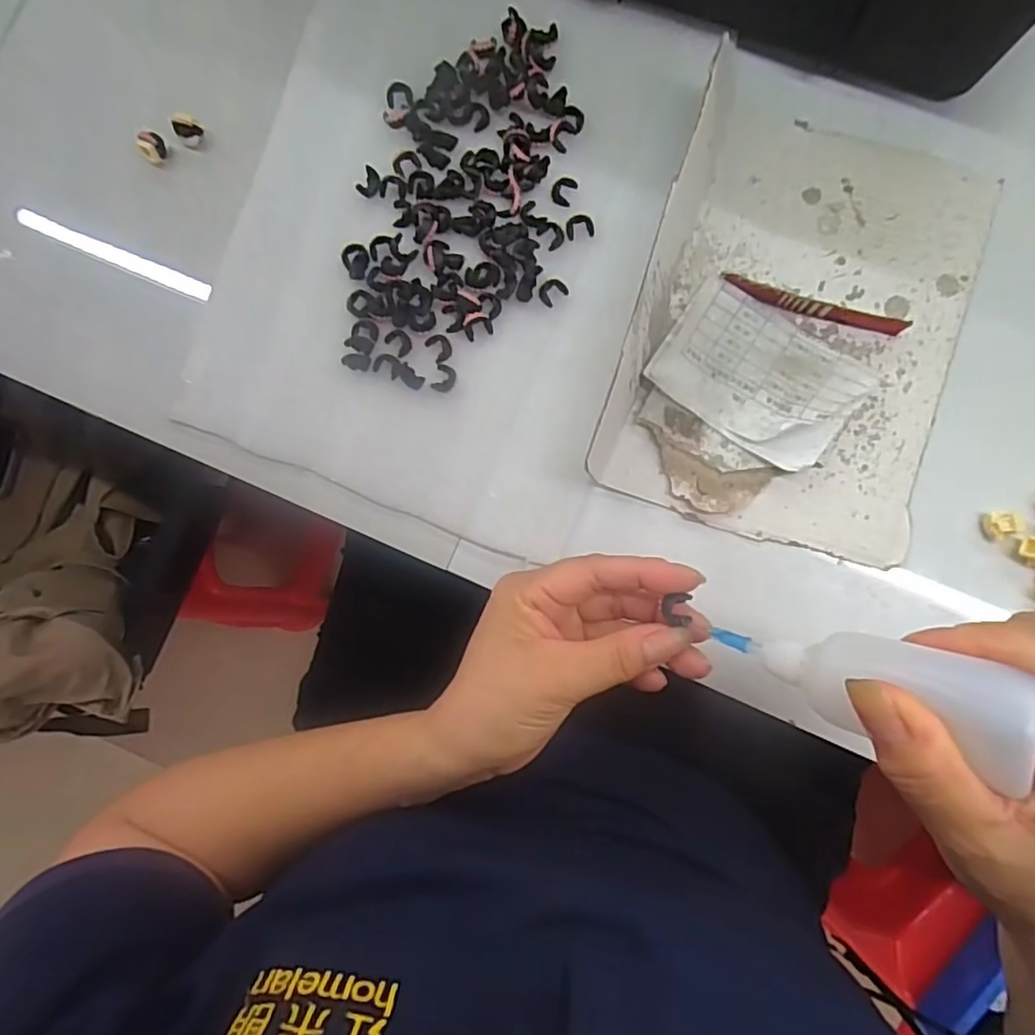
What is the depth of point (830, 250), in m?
0.301
